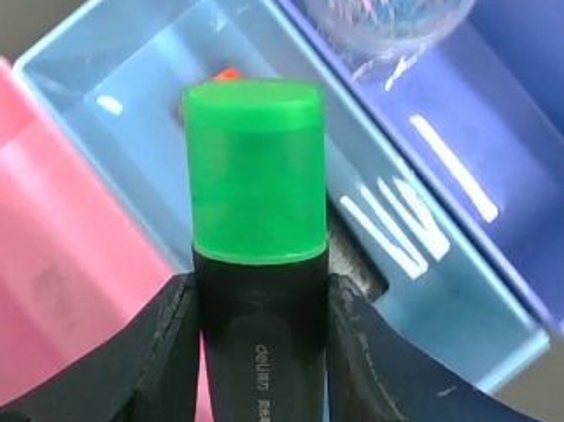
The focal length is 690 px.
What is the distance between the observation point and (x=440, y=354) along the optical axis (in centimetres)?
23.6

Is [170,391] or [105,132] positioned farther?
[105,132]

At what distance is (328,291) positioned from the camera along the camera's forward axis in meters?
0.132

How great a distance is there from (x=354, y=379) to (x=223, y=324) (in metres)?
0.045

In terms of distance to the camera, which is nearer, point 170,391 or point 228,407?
point 170,391

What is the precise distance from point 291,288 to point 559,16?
0.155 meters

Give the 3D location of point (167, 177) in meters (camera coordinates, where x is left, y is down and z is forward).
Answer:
(0.046, -0.013, 0.272)

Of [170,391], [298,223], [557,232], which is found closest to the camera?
[170,391]

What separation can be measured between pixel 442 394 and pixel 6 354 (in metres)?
0.187

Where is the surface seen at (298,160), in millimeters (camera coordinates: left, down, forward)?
(-3, -9, 120)

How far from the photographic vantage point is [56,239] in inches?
10.68

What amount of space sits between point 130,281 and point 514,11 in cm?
17.7

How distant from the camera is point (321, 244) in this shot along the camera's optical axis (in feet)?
0.425

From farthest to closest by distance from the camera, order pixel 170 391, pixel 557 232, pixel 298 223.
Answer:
pixel 557 232, pixel 298 223, pixel 170 391

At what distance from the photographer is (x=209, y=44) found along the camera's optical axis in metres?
0.269

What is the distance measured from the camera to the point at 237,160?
0.118 metres

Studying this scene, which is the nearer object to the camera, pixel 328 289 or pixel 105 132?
pixel 328 289

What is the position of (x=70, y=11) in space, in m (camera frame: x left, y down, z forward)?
(0.085, -0.081, 0.272)

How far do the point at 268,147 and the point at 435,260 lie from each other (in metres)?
0.174

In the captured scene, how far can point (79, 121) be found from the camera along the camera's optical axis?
261 millimetres

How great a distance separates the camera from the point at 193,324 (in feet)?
0.392

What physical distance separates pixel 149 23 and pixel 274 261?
156mm

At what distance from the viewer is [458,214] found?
20.7cm
